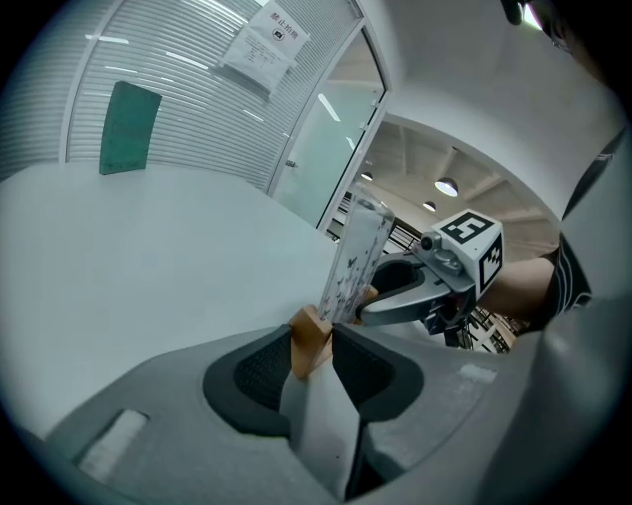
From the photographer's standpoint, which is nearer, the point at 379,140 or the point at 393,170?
the point at 379,140

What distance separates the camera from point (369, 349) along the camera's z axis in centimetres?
7.0

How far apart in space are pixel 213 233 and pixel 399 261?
11.72 inches

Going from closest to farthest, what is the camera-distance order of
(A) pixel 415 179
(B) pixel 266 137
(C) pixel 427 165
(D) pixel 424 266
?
(D) pixel 424 266 < (B) pixel 266 137 < (C) pixel 427 165 < (A) pixel 415 179

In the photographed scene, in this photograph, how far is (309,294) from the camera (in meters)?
0.213

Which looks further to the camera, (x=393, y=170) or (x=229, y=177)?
(x=393, y=170)

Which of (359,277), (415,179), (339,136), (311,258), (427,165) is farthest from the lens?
(415,179)

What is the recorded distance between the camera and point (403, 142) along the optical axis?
3.354m

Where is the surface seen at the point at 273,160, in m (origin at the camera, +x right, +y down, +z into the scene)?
(-0.275, -0.597, 0.869)

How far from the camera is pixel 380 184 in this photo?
486.3cm

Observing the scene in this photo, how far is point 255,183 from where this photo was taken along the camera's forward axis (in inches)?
34.37

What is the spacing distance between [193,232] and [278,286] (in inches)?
6.60

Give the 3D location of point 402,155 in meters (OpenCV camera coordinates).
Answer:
(2.708, -3.038, 3.858)

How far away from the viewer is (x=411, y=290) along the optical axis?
140 millimetres

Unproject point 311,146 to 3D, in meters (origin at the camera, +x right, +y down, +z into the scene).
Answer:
(-0.059, -1.391, 1.736)

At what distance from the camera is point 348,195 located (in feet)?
6.376

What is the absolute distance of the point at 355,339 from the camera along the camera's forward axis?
0.082 m

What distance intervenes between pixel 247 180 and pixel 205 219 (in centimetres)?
70.5

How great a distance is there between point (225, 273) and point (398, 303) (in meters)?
0.200

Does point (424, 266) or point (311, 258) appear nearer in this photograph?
point (424, 266)

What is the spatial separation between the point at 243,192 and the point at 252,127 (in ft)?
1.555

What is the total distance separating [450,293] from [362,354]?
126 millimetres

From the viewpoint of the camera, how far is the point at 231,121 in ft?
1.770
